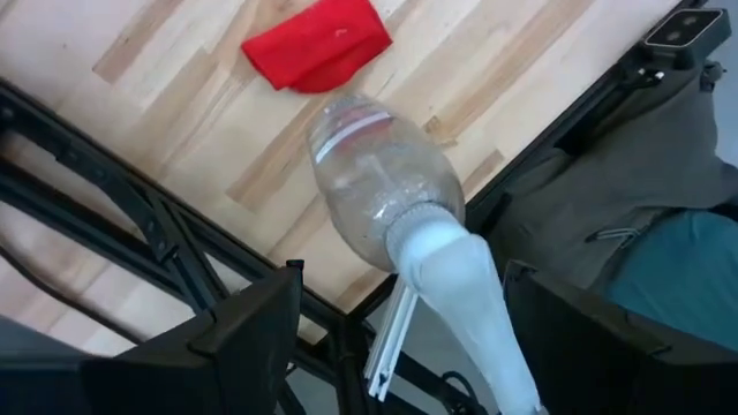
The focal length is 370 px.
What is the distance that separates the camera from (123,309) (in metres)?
0.350

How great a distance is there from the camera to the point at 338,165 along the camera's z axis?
0.201 meters

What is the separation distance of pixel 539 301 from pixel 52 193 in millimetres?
346

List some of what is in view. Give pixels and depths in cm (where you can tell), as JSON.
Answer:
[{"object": "red cloth", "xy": [317, 44], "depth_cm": 28.9}, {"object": "clear spray bottle", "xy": [386, 202]}]

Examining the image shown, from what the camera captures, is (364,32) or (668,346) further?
(364,32)

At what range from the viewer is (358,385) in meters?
0.324

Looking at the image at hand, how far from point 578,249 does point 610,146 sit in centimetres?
18.7

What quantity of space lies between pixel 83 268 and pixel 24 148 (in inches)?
4.30

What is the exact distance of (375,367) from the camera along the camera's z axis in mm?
343

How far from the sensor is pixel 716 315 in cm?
58.3

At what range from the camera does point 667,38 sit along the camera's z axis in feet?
1.114

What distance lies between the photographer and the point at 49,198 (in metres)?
0.280

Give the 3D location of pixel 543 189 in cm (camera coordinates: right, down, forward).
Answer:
(30.2, -3.8, 65.7)

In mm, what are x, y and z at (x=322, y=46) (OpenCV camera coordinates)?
(-39, -128, 290)

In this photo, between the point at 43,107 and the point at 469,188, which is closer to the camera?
the point at 43,107

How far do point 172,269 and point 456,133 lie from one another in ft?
0.888

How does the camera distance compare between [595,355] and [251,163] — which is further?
[251,163]

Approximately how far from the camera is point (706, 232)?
65.7cm
